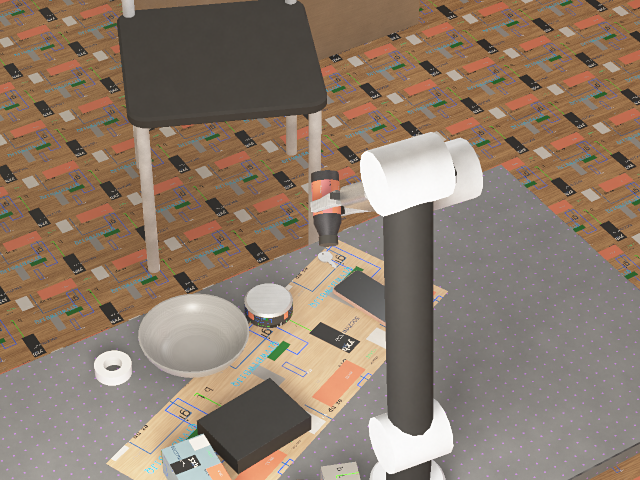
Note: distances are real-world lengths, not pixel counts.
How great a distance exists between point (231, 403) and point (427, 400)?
40.0 centimetres

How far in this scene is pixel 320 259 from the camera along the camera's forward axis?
2.986 m

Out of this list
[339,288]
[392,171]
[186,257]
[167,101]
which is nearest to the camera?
[392,171]

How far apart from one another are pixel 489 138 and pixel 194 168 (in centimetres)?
76.2

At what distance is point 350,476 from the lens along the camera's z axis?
2.527 m

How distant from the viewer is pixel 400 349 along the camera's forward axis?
235.7 centimetres

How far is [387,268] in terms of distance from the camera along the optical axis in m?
2.289

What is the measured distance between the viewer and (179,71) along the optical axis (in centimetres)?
365.6

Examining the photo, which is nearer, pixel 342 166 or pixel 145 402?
pixel 145 402

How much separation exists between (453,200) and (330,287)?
0.613m

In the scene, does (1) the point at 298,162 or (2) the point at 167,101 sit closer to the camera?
(2) the point at 167,101

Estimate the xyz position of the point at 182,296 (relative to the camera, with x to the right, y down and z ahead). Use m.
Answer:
(-0.238, 0.098, 2.846)

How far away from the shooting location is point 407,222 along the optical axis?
222.0 centimetres

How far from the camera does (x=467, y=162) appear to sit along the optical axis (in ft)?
7.717

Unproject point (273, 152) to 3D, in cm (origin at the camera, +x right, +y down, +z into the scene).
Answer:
(-11.8, -22.2, 417.2)

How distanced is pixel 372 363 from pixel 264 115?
93.3cm

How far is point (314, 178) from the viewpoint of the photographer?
255.4 cm
